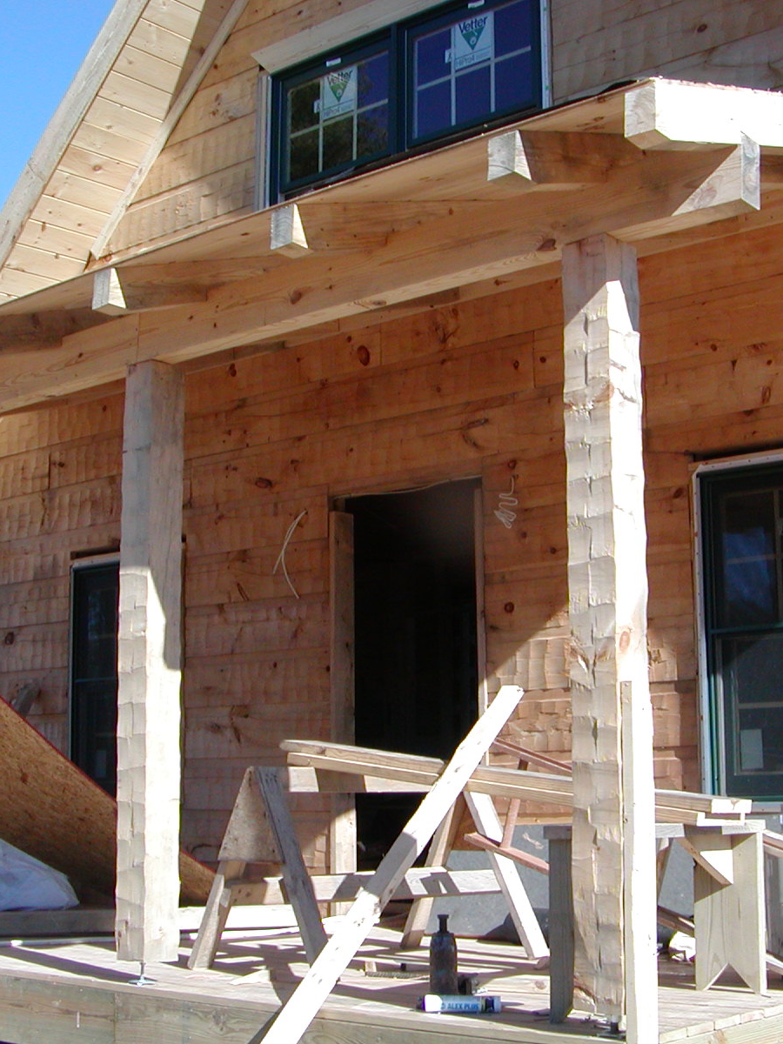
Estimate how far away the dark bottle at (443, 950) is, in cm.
492.2
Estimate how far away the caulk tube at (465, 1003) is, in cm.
458.6
